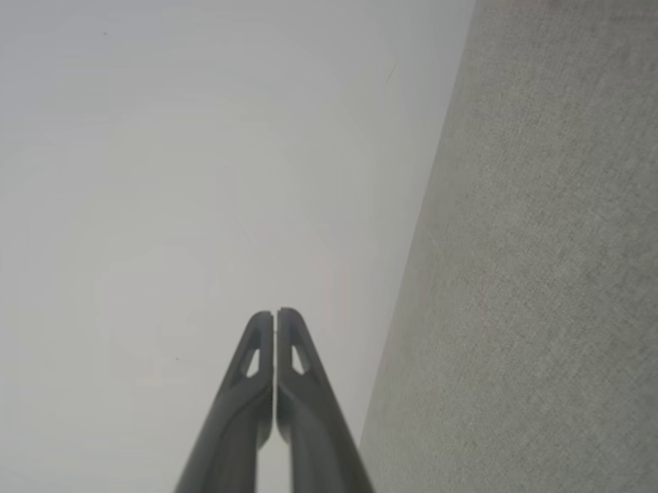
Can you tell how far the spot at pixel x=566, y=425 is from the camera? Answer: 19.9 centimetres
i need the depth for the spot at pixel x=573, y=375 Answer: 19.7 centimetres
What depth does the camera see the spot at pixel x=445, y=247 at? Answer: 34.1 centimetres
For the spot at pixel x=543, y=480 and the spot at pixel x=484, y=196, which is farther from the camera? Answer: the spot at pixel x=484, y=196
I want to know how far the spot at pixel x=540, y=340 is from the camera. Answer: 22.0 centimetres
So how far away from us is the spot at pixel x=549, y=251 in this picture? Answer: 21.8 centimetres
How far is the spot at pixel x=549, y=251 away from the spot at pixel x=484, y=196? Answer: 7.6 centimetres
